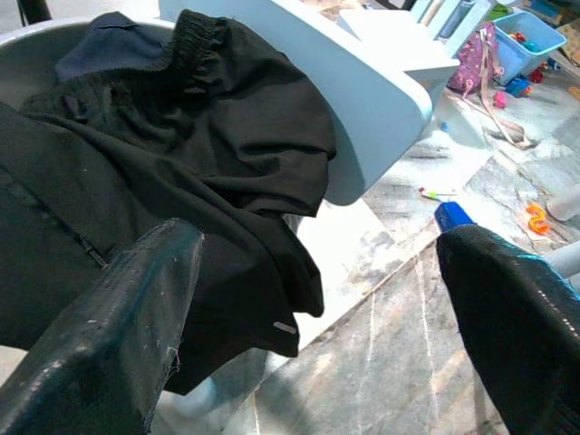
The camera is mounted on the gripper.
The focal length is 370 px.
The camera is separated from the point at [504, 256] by 75mm.
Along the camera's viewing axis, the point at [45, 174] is 265mm out.
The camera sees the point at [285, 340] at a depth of 400mm.
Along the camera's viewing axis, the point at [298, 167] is 328mm out.
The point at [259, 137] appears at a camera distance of 344mm.
